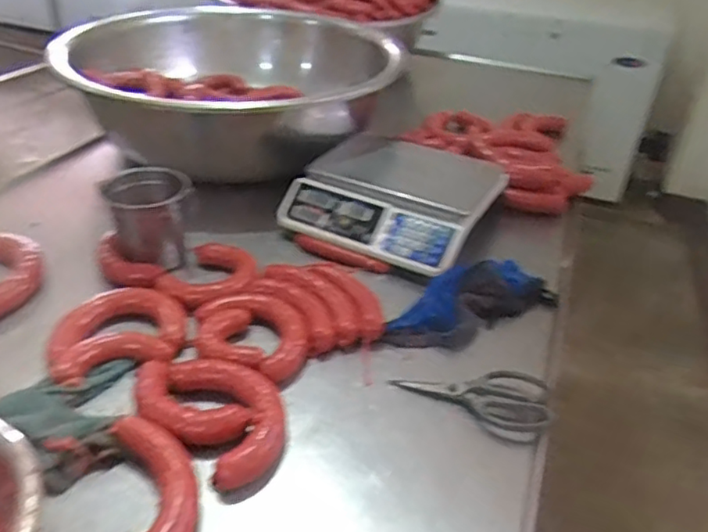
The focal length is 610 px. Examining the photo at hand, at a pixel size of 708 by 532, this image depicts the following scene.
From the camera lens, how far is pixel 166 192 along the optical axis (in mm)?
958

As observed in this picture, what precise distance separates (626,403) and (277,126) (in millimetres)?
1375

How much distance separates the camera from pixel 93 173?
4.042 feet

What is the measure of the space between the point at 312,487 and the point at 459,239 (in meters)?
0.452

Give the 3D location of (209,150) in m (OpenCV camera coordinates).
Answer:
(-0.283, -0.226, 1.192)

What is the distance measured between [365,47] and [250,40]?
27.3cm

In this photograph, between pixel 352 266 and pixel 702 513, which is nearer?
pixel 352 266

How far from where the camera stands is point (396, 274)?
100.9 centimetres

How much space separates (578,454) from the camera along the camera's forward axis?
5.799 ft

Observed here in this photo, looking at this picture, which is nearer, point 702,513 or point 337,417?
point 337,417

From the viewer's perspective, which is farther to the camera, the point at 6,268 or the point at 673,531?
the point at 673,531

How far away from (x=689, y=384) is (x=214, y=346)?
5.354 feet

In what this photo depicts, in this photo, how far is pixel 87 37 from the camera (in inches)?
58.69

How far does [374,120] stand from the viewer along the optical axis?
4.430 ft

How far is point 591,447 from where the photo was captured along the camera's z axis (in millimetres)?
1784

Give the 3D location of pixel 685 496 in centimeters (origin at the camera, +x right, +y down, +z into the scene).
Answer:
(92.7, 64.3, 169.7)

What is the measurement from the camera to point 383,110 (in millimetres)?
1333

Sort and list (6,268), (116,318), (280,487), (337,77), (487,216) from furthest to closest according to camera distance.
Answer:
1. (337,77)
2. (487,216)
3. (6,268)
4. (116,318)
5. (280,487)

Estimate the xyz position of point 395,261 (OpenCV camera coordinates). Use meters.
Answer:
(0.069, -0.007, 1.007)

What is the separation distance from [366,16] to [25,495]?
4.666ft

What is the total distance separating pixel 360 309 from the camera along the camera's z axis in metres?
0.888

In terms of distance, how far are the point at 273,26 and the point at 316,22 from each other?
0.103 m

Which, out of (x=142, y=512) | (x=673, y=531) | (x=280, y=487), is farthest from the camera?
(x=673, y=531)
